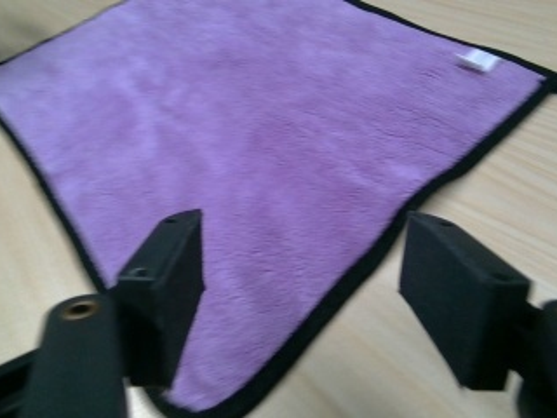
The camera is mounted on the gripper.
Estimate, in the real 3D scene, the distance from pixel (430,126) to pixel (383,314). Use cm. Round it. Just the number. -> 13
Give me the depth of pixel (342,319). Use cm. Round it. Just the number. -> 17
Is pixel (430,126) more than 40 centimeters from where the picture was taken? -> No.
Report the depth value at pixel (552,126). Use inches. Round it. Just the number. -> 9
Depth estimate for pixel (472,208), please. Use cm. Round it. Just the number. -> 20
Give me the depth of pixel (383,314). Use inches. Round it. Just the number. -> 7
